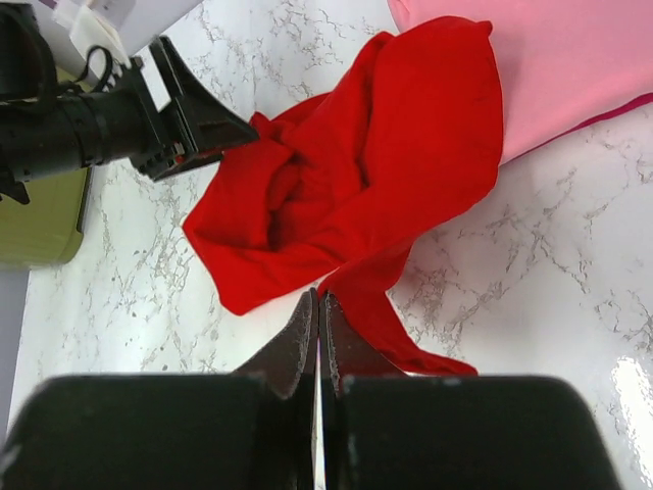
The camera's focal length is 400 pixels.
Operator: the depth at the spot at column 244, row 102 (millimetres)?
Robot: The depth is 523 millimeters.
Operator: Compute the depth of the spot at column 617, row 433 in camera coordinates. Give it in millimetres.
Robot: About 251 millimeters from the camera.
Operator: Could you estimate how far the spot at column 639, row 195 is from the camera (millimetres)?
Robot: Depth: 272 millimeters.
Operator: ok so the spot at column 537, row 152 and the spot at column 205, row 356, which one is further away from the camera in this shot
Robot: the spot at column 205, row 356
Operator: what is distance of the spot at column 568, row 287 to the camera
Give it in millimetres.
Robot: I'd say 282 millimeters.
